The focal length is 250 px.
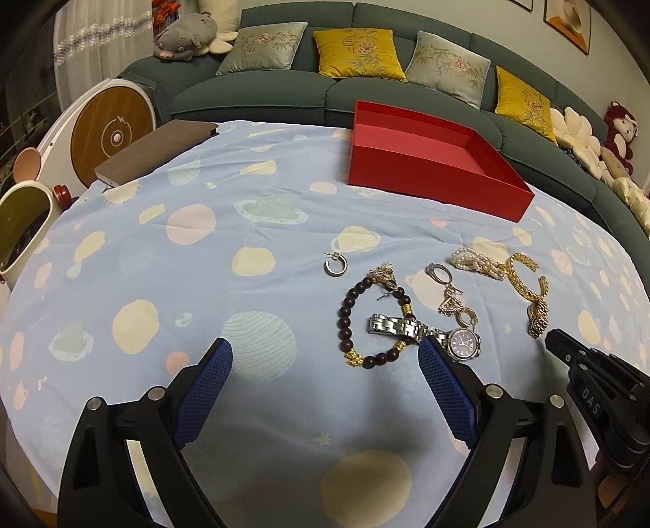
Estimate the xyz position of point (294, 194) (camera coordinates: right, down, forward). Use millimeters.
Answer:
(-33, -82, 252)

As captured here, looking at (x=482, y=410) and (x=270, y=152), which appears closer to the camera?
(x=482, y=410)

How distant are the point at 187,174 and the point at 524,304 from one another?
405 mm

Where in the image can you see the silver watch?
[422, 331]

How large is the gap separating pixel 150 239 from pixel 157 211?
4.8 centimetres

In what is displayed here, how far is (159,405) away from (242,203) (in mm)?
212

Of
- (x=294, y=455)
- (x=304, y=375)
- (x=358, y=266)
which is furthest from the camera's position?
(x=358, y=266)

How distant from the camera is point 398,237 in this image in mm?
222

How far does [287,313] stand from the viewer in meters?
0.166

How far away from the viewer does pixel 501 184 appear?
0.227 meters

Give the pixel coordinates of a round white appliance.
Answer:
(113, 134)

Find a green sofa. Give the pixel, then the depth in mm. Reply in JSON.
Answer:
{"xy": [284, 94], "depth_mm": 753}

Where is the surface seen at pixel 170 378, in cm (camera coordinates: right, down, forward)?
(-9.9, 6.7, 12.7)

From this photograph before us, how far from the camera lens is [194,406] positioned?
7.2 cm

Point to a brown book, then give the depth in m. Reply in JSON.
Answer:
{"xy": [159, 148], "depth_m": 0.304}

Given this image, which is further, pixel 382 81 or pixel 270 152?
pixel 382 81

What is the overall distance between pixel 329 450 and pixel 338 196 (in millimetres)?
226

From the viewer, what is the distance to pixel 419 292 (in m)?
0.186

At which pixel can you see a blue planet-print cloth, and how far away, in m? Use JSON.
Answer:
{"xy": [202, 252], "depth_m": 0.194}

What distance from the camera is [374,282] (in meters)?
0.187

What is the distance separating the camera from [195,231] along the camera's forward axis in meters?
0.208

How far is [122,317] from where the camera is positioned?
0.147 metres
